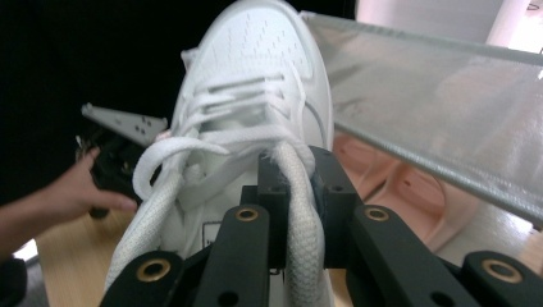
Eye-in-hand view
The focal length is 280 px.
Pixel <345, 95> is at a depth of 29.4 centimetres.
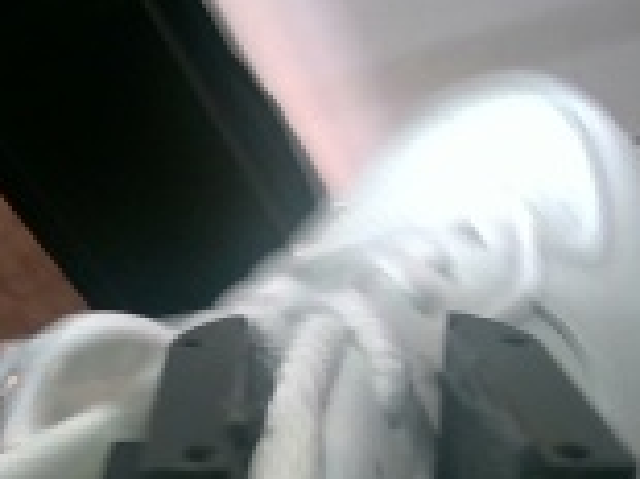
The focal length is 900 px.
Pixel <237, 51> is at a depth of 165.5 centimetres.
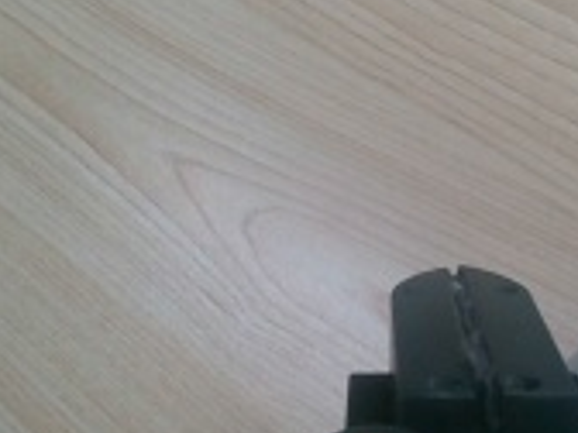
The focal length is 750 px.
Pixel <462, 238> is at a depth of 18.9 centimetres.
